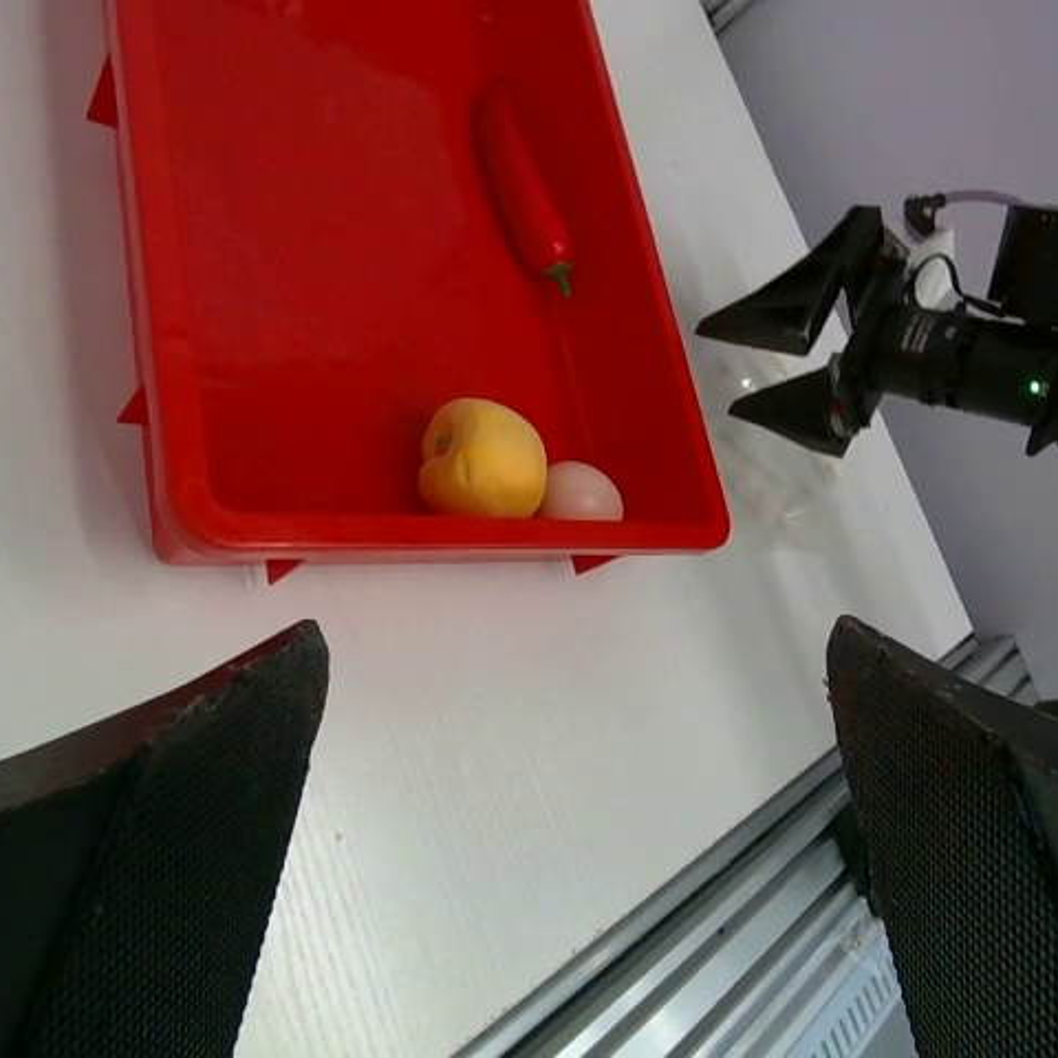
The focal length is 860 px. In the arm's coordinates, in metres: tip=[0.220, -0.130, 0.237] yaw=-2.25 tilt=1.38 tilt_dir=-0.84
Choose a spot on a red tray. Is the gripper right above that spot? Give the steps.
Red tray: at (327, 285)
Where the gripper would land: (172, 786)
Offset right in the picture ≈ 0.027 m
Offset up in the picture ≈ 0.245 m
Picture right, in the arm's axes = (cos(yaw), sin(yaw)) = (cos(-2.25), sin(-2.25)) = (-0.628, -0.778)
Picture up, in the arm's axes = (-sin(yaw), cos(yaw)) = (0.778, -0.628)
Move = offset right * picture right + offset up * picture up = 0.027 * (-0.628, -0.778) + 0.245 * (0.778, -0.628) = (0.174, -0.175) m
New position = tip + move = (0.220, -0.130) + (0.174, -0.175) = (0.394, -0.305) m
Distance to move = sqrt(0.174^2 + (-0.175)^2) = 0.247 m
Lined up (within 0.02 m)? 0.247 >= 0.02, so no
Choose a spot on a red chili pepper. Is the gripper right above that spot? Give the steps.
Red chili pepper: at (534, 225)
Where the gripper would land: (172, 786)
Offset right in the picture ≈ 0.142 m
Offset up in the picture ≈ 0.342 m
Picture right, in the arm's axes = (cos(yaw), sin(yaw)) = (cos(-2.25), sin(-2.25)) = (-0.628, -0.778)
Picture up, in the arm's axes = (-sin(yaw), cos(yaw)) = (0.778, -0.628)
Move = offset right * picture right + offset up * picture up = 0.142 * (-0.628, -0.778) + 0.342 * (0.778, -0.628) = (0.177, -0.325) m
New position = tip + move = (0.220, -0.130) + (0.177, -0.325) = (0.397, -0.455) m
Distance to move = sqrt(0.177^2 + (-0.325)^2) = 0.370 m
Lined up (within 0.02 m)? 0.370 >= 0.02, so no
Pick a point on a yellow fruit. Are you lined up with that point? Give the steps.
Yellow fruit: at (483, 457)
Where the gripper would land: (172, 786)
Offset right in the picture ≈ 0.093 m
Offset up in the picture ≈ 0.147 m
Picture right, in the arm's axes = (cos(yaw), sin(yaw)) = (cos(-2.25), sin(-2.25)) = (-0.628, -0.778)
Picture up, in the arm's axes = (-sin(yaw), cos(yaw)) = (0.778, -0.628)
Move = offset right * picture right + offset up * picture up = 0.093 * (-0.628, -0.778) + 0.147 * (0.778, -0.628) = (0.056, -0.165) m
New position = tip + move = (0.220, -0.130) + (0.056, -0.165) = (0.276, -0.295) m
Distance to move = sqrt(0.056^2 + (-0.165)^2) = 0.174 m
Lined up (within 0.02 m)? 0.174 >= 0.02, so no
